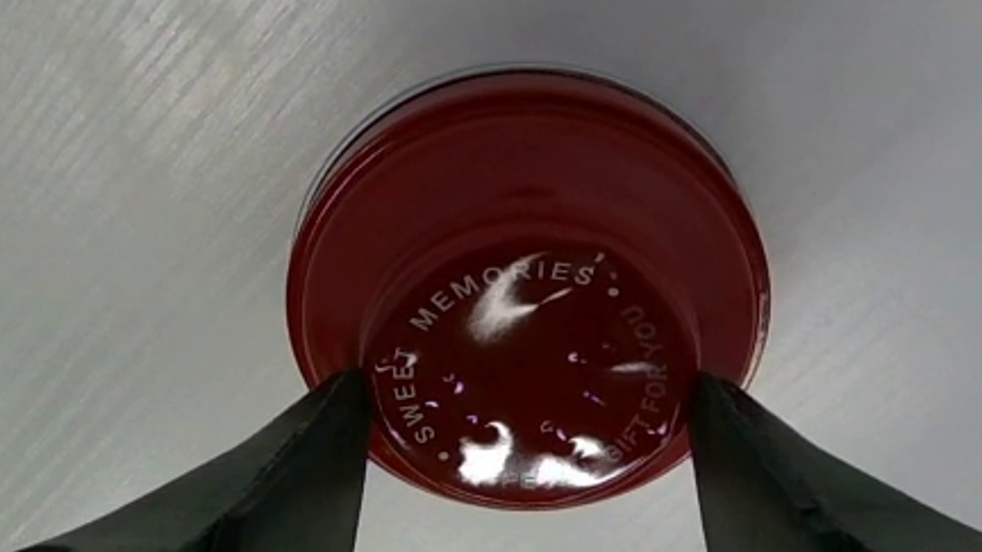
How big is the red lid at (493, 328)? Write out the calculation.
Actual size ≈ 7.4 cm
Edge pixels: (385, 464), (665, 112)
Size in the image = sqrt((665 - 385)^2 + (464 - 112)^2) = 450 px
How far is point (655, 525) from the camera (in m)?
0.194
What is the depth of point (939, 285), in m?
0.166
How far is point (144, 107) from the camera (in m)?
0.146
